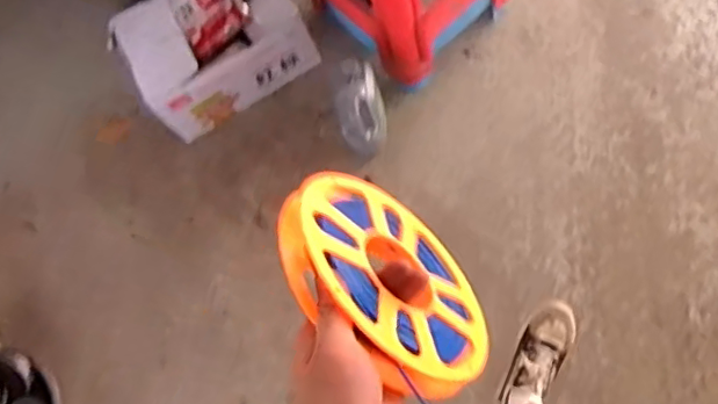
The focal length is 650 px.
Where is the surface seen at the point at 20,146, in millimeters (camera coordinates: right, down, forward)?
(-861, -145, 1840)

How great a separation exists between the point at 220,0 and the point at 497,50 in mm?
701

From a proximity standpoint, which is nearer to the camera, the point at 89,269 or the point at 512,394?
the point at 512,394

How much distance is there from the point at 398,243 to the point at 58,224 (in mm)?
1446

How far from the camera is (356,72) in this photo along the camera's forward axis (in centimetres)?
149.9

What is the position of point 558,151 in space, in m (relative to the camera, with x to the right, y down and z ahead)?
(0.510, -0.128, 1.590)

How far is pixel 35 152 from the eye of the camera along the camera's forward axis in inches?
71.58

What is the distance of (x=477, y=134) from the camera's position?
5.411ft

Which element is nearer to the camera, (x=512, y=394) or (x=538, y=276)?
(x=512, y=394)

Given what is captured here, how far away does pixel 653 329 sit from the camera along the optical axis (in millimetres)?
1412

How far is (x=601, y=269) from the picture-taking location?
1.462 m

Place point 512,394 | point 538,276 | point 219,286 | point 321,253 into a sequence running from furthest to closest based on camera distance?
point 219,286
point 538,276
point 512,394
point 321,253

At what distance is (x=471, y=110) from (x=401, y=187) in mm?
272

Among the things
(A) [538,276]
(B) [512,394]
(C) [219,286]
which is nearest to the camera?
(B) [512,394]

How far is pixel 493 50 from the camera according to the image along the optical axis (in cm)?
169.4

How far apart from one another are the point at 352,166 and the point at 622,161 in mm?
689

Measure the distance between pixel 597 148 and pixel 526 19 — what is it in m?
0.413

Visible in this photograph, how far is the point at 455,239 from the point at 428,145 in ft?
0.844

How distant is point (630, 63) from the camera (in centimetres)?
162.1

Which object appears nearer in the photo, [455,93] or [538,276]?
[538,276]

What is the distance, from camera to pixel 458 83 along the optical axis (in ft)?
5.507

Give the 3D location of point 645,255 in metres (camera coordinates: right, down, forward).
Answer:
(0.684, 0.129, 1.464)

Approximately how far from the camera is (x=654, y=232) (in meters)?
1.481
